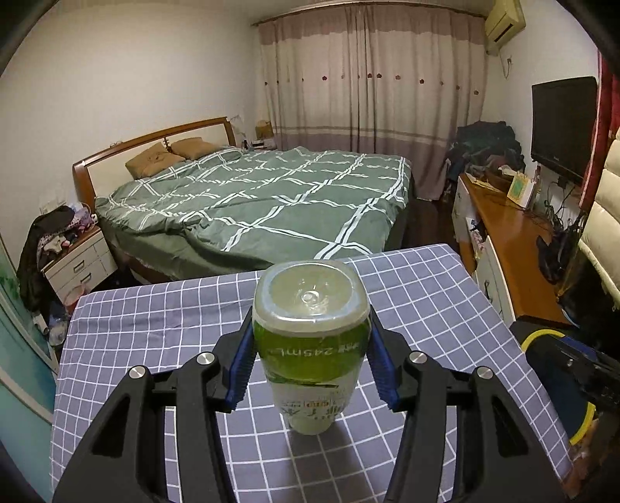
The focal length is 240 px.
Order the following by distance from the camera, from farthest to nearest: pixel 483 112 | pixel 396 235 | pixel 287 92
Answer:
pixel 287 92 > pixel 483 112 > pixel 396 235

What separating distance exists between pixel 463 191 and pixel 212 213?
5.479 feet

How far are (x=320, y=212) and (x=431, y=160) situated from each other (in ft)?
7.075

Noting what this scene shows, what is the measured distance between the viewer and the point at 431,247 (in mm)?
346

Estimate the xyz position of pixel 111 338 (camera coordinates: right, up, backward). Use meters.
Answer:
(-0.275, -0.117, -0.235)

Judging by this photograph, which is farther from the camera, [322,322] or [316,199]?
[316,199]

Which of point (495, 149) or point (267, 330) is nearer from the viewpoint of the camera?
point (267, 330)

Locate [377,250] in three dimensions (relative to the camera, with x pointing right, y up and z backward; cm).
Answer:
(22.0, 1.4, -73.3)

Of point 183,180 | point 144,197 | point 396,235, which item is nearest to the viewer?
point 396,235

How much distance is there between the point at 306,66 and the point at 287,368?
3291mm

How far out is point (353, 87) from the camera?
2.260m

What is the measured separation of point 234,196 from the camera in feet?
3.748

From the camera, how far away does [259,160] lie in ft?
6.293

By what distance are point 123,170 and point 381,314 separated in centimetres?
227.3

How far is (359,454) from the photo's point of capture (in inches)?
5.69

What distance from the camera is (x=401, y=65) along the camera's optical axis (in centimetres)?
188.2

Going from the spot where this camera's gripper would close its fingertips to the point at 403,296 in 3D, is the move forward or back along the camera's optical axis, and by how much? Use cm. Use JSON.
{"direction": "forward", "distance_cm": 15.7}

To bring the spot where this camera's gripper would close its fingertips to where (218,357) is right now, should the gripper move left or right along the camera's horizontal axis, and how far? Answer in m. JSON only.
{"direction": "left", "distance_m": 0.031}

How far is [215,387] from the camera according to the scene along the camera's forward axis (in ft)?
0.202

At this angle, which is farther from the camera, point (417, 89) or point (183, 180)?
point (417, 89)

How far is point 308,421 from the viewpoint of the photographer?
0.381ft

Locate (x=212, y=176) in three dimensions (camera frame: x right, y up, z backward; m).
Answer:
(-0.688, 0.570, -1.565)

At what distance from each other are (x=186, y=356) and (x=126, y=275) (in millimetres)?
1854

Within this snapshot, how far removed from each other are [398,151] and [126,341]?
2.880m

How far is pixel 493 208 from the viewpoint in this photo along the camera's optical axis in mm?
1004

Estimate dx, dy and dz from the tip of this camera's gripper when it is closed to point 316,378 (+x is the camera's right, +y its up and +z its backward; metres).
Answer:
(0.004, -0.014, 0.044)

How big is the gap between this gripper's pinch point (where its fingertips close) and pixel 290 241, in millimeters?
627
